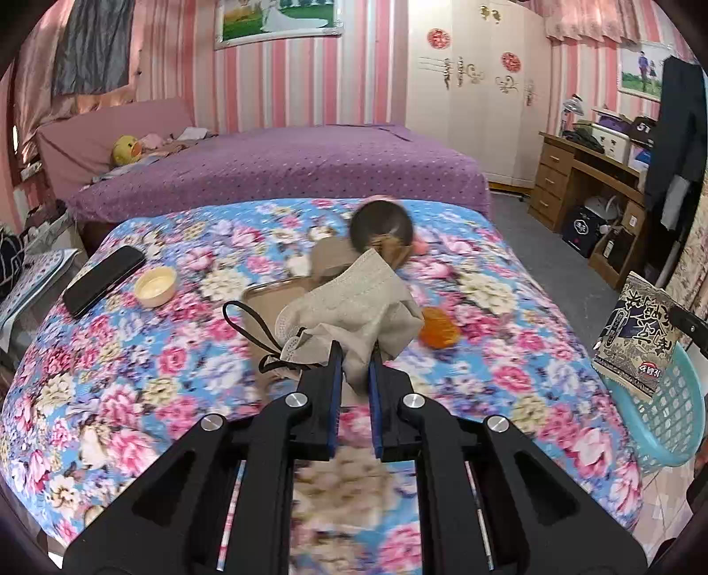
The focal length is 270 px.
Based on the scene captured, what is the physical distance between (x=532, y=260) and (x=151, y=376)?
170.0 cm

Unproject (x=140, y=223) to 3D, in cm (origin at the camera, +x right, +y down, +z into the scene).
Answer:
(-43.9, -11.9, 42.7)

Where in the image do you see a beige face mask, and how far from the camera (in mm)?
[350,305], 126 mm

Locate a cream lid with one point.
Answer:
[156, 285]

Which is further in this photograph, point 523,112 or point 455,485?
point 523,112

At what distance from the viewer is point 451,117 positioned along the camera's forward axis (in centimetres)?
199.8

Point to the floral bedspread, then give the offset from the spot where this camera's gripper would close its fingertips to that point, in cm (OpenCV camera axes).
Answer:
(133, 398), offset (-19.0, 6.6, 3.1)

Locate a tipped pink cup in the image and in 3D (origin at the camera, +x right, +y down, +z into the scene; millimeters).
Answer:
(383, 226), at (36, -66, 323)

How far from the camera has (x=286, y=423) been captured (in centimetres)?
6.5

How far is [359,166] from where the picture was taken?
3.058ft

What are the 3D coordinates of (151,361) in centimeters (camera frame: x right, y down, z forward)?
(-19.1, 7.5, 19.8)

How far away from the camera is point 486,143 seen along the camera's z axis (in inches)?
84.16

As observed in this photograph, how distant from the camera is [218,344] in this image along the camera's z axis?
0.733ft

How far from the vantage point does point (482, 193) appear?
0.99 meters

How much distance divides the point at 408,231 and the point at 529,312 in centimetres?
16.8

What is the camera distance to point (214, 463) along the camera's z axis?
0.05 metres

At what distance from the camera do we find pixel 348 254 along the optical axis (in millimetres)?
281

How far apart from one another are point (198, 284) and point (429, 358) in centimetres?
26.8

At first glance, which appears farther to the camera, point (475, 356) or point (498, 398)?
point (475, 356)

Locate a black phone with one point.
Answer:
[104,279]

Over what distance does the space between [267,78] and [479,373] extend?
3.08m

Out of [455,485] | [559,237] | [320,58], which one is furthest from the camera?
[320,58]
